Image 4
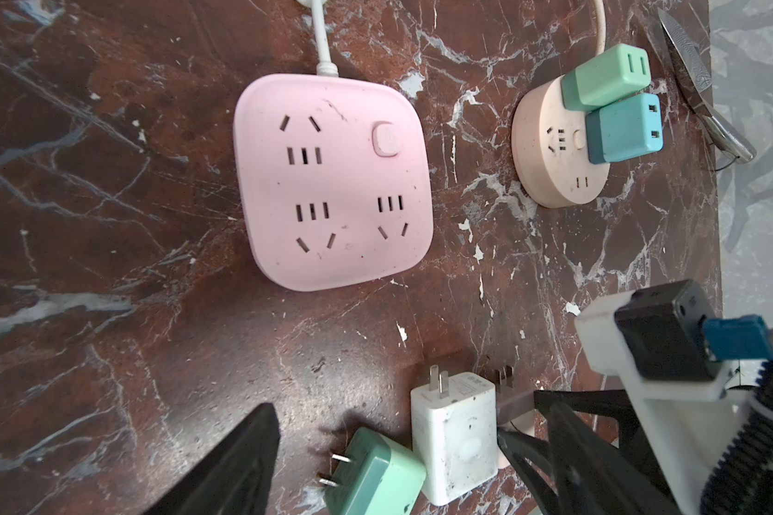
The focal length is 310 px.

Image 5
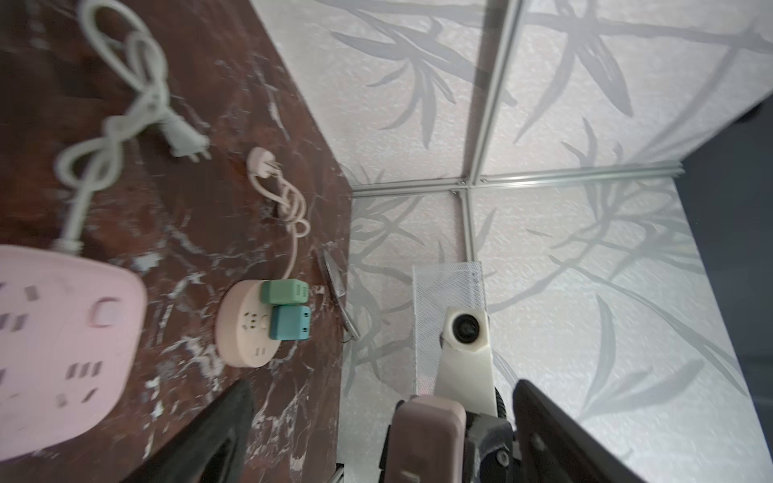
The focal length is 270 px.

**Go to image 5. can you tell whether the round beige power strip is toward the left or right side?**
Left

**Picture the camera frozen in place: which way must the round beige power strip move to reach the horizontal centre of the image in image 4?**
Left

